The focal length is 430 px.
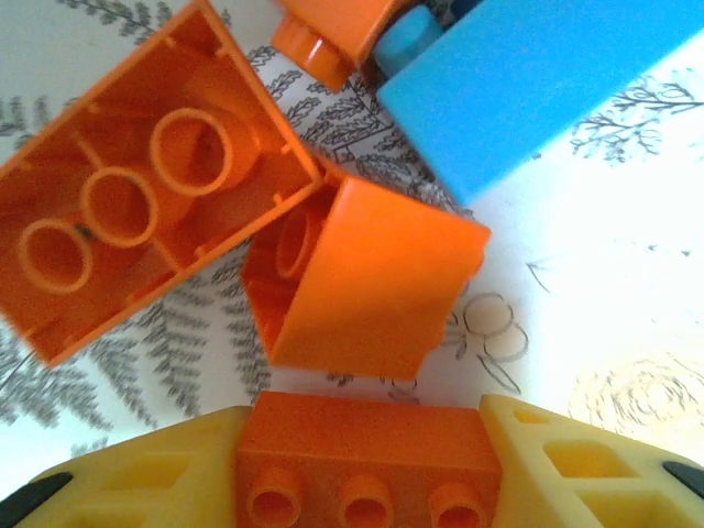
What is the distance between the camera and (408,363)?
7.9cm

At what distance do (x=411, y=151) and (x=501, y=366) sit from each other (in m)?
0.052

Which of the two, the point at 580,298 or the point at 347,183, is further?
the point at 580,298

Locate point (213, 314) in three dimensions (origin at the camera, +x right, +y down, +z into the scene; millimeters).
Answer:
(-33, 11, 99)

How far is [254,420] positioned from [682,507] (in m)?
0.067

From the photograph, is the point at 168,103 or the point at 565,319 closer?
the point at 168,103

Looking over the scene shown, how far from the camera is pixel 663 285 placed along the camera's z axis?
89 millimetres

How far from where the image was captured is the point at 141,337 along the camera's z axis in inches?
4.01

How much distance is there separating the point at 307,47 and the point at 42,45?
66 millimetres

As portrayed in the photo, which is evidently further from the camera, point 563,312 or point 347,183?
point 563,312

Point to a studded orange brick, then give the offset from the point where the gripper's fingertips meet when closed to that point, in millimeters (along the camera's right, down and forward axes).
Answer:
(362, 435), offset (-1, -2, -14)

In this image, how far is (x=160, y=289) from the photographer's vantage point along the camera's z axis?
7.0 cm

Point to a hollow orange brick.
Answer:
(154, 188)

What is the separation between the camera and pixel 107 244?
2.76 inches

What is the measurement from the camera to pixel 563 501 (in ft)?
0.181

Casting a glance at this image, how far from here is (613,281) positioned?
0.089 meters

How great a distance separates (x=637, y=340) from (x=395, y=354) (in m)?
0.056

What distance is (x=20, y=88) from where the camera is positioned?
88 mm

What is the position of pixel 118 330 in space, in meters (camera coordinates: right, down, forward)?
(-0.057, 0.016, 0.102)
